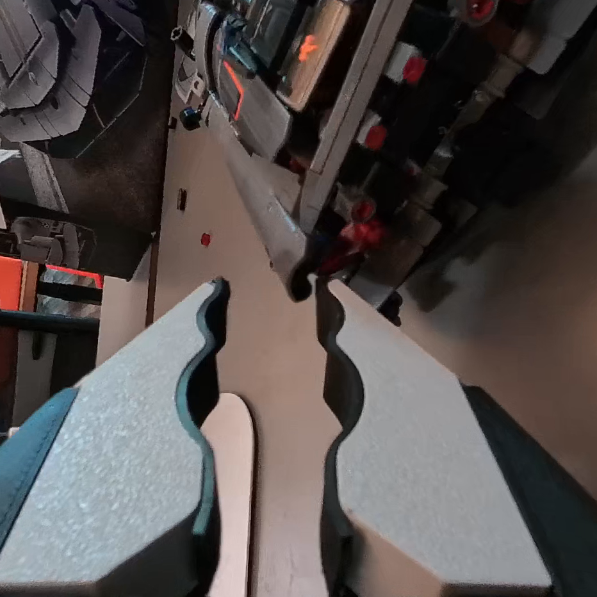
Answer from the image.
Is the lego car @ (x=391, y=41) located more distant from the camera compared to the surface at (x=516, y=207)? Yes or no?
no
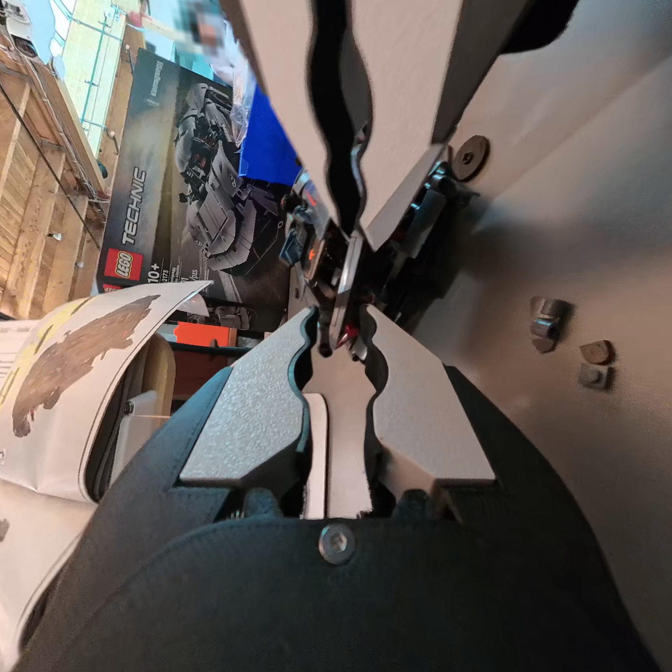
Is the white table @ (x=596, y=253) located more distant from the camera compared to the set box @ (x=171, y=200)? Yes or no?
no
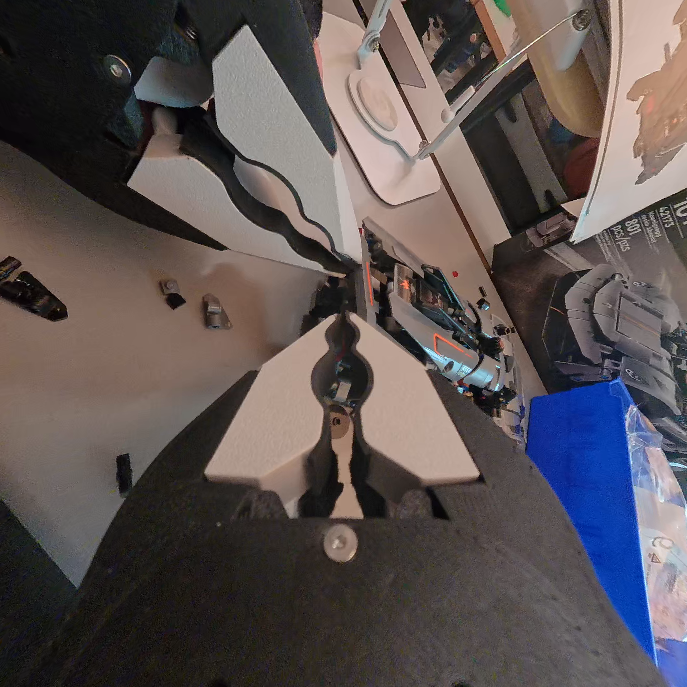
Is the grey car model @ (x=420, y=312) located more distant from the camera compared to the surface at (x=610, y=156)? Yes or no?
no
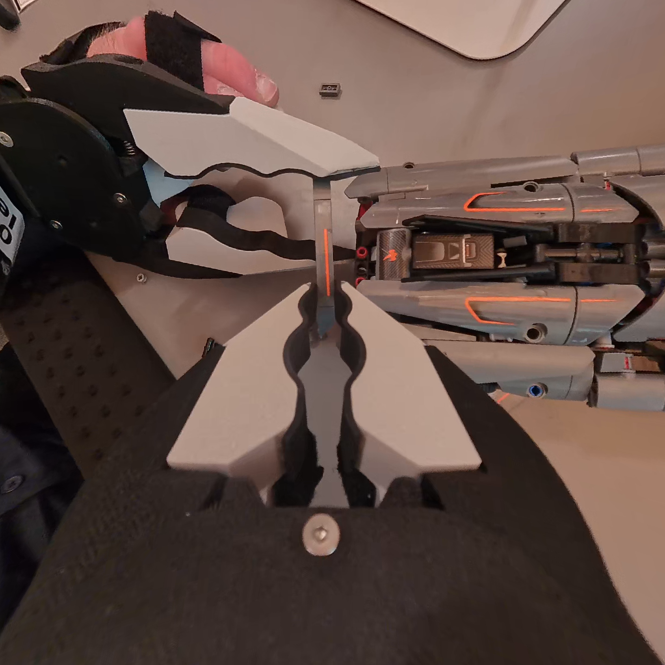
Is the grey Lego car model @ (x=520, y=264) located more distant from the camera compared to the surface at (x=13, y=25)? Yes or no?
no
